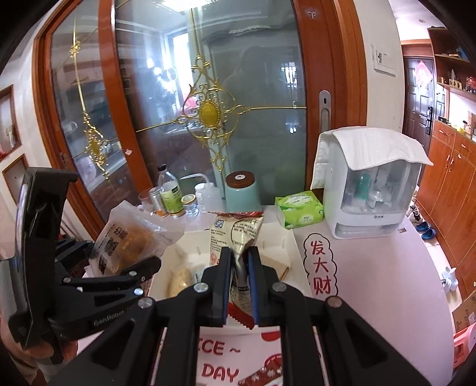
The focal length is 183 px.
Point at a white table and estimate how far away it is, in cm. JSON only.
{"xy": [371, 267], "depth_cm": 35.6}
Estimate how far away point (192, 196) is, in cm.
62.0
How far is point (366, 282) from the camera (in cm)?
33.1
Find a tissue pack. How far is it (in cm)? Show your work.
Location: (299, 209)
Opposite edges: (296, 193), (303, 226)
Size in pixels = √((303 - 296)² + (226 - 193)²) = 34 px
True size ≈ 10.0 cm
Distance from the camera = focal length × true size / size in pixels = 183 × 10.0 / 34 = 53.8 cm
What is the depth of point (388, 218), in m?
0.354
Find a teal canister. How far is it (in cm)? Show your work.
Location: (241, 193)
Opposite edges: (225, 193), (257, 190)
Size in pixels = √((257 - 225)² + (193 - 190)²) = 32 px
True size ≈ 9.6 cm
Distance from the camera = focal length × true size / size in pixels = 183 × 9.6 / 32 = 54.9 cm
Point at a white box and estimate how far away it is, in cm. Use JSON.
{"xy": [285, 237], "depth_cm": 44.3}
